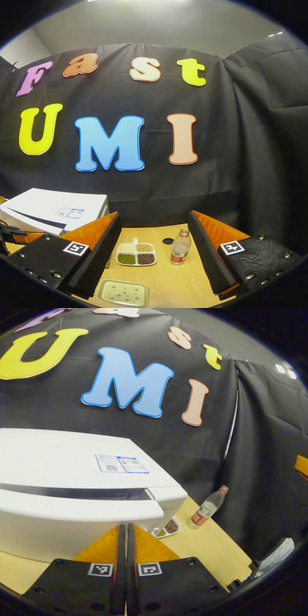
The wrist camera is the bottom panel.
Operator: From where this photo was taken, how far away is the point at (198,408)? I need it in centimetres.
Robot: About 70.4 centimetres.
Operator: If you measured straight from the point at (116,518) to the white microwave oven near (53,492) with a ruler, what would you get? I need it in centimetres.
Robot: About 8.7 centimetres.
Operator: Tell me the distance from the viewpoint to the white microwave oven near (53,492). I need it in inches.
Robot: About 5.1 inches.
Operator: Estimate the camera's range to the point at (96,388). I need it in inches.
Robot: About 15.4 inches.
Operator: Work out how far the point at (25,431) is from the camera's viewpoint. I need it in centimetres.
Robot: About 22.0 centimetres.
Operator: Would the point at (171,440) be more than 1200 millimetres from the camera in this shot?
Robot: No.
